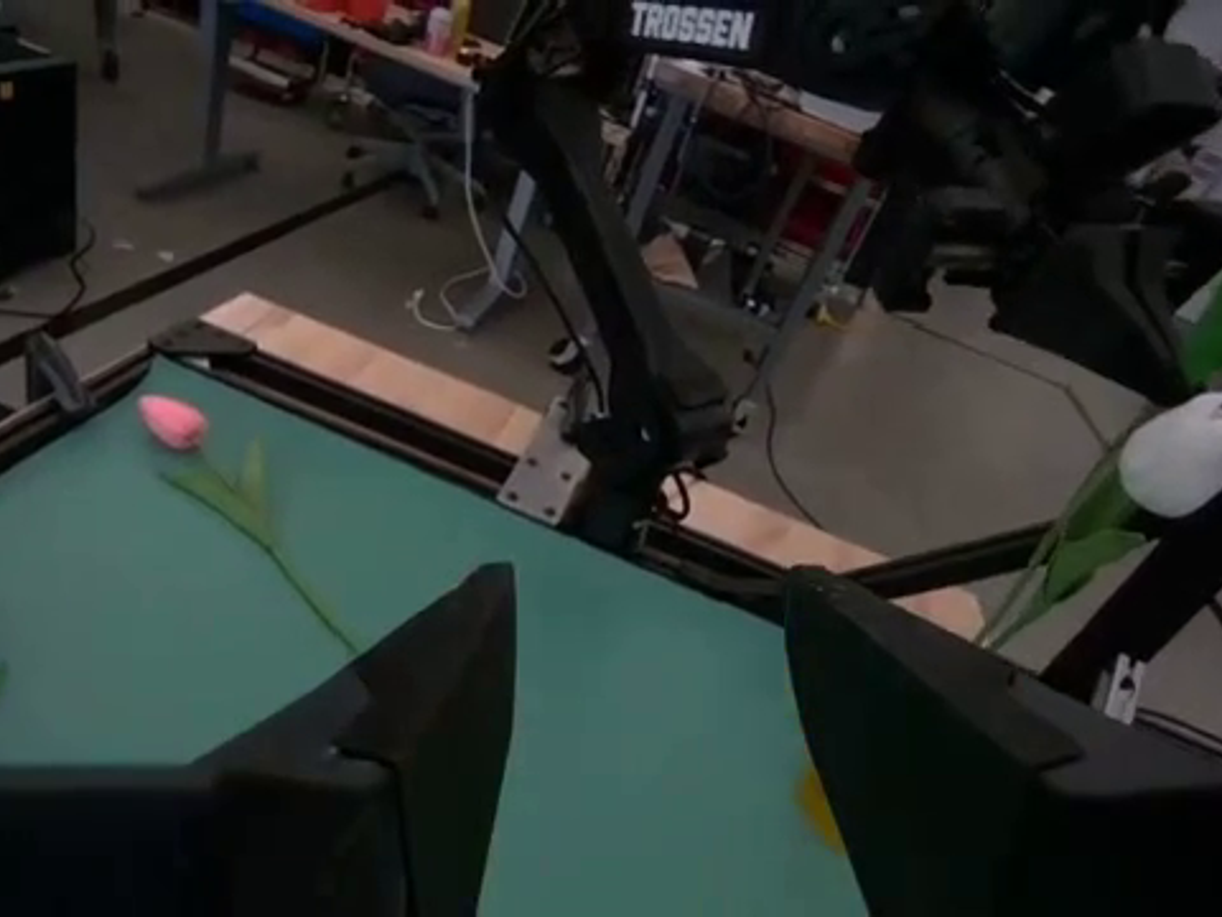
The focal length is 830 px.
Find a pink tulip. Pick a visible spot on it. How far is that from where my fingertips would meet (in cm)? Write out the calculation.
Where the fingertips would meet: at (662, 610), depth ≈ 11.0 cm
Pink tulip: at (176, 421), depth ≈ 57.4 cm
Forward = object depth - fingertip depth = 57.4 - 11.0 = 46.4 cm
Right of the fingertips ≈ -29.6 cm
Down from the fingertips ≈ -5.1 cm
Total distance = √(forward² + right² + down²) = √(46.4² + (-29.6)² + (-5.1)²) = 55.3 cm
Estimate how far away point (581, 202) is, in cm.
55.5
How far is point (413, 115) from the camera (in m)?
3.454
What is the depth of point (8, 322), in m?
2.081
